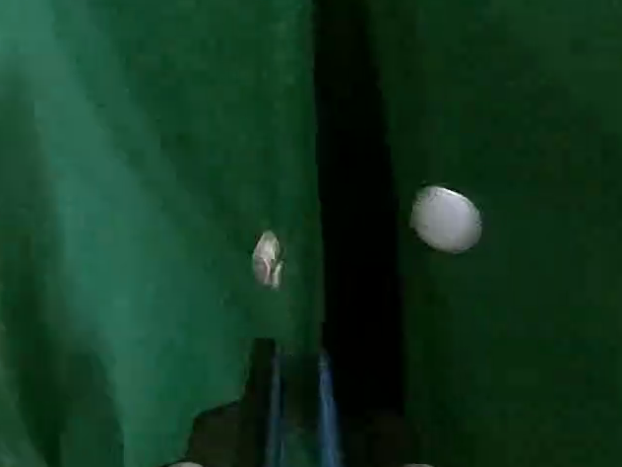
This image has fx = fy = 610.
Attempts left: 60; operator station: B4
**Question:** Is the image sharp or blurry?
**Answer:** The image is rather soft and blurry.

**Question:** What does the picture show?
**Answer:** Green fabric with a dark gap between two parts, a round white object on the right, a small pale object on the left, and dark gripper jaws at the bottom.

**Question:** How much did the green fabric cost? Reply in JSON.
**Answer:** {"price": null, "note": "can't tell from the photo"}

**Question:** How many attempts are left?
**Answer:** There are 60 attempts left.

